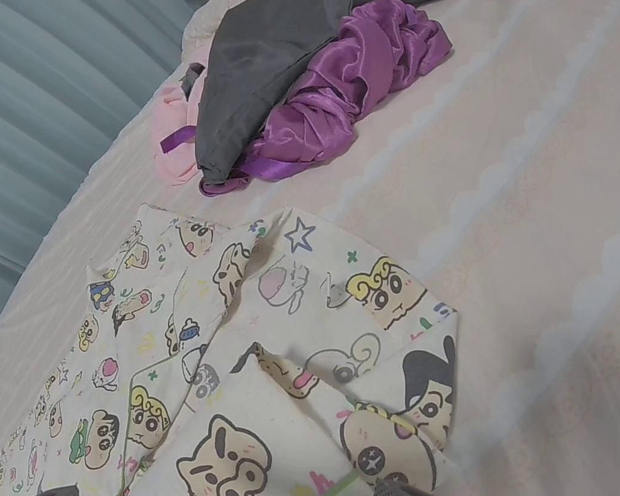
Input: In three-dimensional space, how far apart are the point at x=249, y=444 and the point at x=419, y=241? Give it in centimeters. Tell me briefly.
Output: approx 13.8 cm
Input: Find the depth of the point at x=61, y=162. Give it in centimeters. Tell me briefly.
Output: Close to 115.9 cm.
Input: I'd like to know the distance between the point at x=244, y=216 and the point at x=61, y=162. Give it in centimeters. Tell me briefly.
Output: approx 142.3 cm
Input: Guess how far the point at x=419, y=241 is from the lens. Give it in centimeters. Tell me briefly.
Output: I'd say 18.0 cm.
